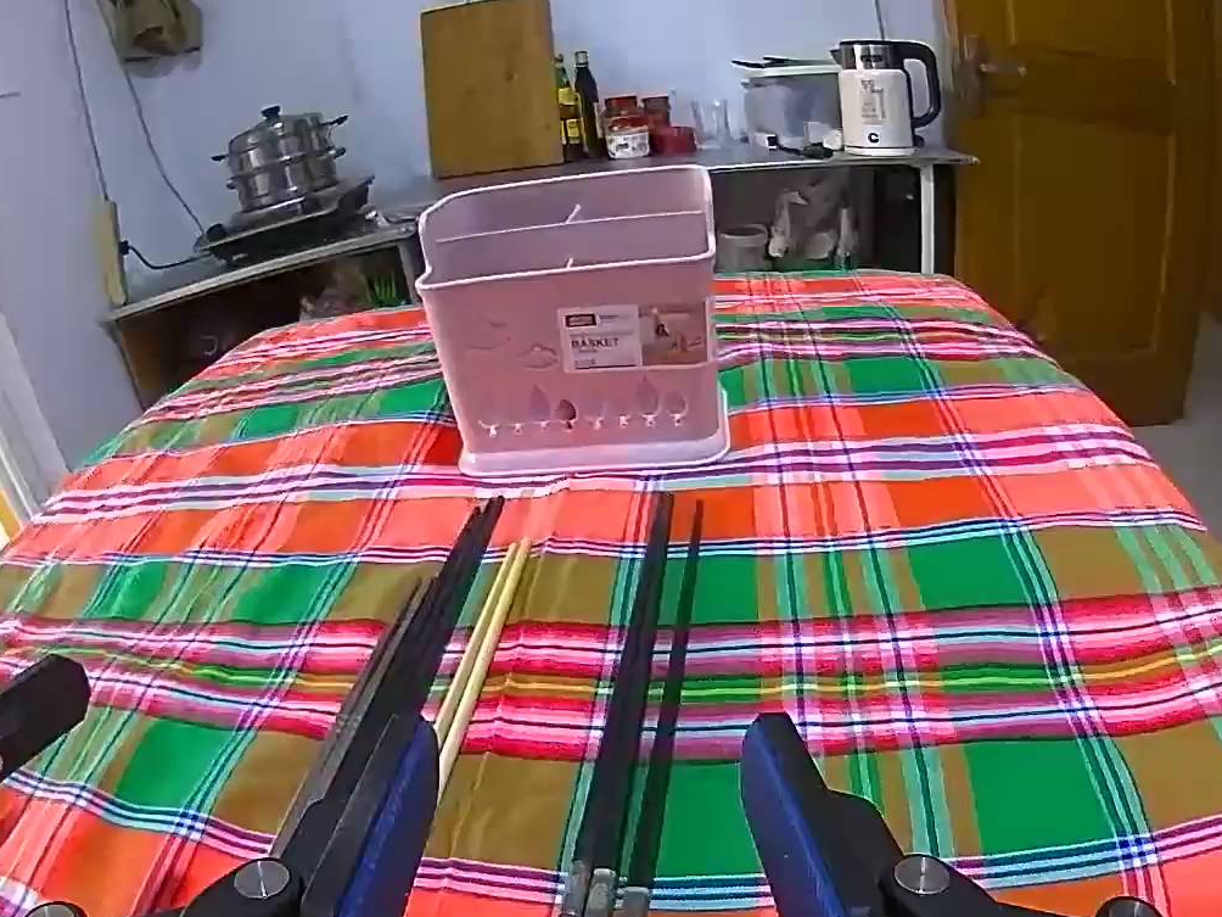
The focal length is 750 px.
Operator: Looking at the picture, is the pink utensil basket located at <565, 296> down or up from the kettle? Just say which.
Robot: down
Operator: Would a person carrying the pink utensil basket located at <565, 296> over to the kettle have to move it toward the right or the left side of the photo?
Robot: right
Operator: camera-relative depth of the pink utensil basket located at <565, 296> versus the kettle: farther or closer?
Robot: closer
